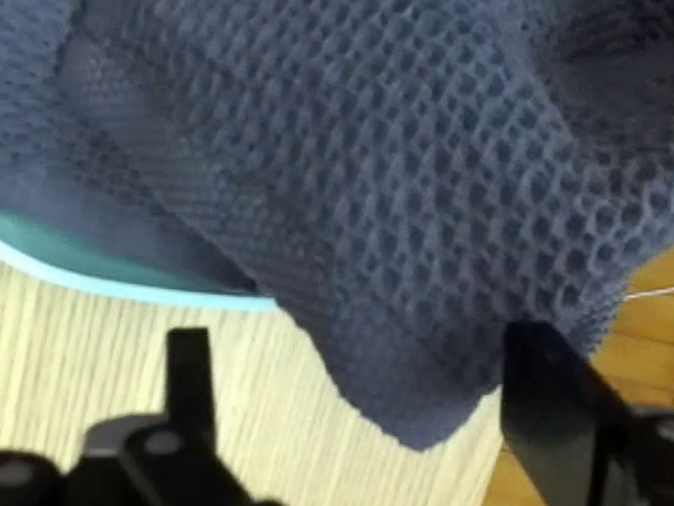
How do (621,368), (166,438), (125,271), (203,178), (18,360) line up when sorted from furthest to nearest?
(621,368), (18,360), (125,271), (203,178), (166,438)

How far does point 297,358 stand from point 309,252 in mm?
122

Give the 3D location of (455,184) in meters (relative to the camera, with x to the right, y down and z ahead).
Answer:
(0.020, -0.012, 0.173)

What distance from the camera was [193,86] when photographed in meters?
0.20

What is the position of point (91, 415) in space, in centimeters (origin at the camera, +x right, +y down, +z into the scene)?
(-7.2, 4.8, 28.0)

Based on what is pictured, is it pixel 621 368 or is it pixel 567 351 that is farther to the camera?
pixel 621 368

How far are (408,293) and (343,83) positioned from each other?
0.04 m

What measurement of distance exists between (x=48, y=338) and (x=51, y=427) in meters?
0.03

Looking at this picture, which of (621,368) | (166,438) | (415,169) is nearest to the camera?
(166,438)

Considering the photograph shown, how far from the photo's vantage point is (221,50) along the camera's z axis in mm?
193

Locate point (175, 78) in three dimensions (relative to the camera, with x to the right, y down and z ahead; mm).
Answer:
(-33, -36, 199)

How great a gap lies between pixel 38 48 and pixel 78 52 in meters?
0.01

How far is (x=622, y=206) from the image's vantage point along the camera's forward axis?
0.17m

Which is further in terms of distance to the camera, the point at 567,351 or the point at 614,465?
the point at 567,351

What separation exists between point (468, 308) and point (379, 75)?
0.04 meters

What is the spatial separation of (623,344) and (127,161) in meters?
1.08

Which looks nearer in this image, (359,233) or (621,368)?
(359,233)

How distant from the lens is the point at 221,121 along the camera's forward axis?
192 mm

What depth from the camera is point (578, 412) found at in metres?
0.14

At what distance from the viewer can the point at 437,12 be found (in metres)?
0.18

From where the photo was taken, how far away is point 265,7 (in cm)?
19.1

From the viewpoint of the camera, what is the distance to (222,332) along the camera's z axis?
0.29 meters

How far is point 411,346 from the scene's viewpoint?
0.18 meters
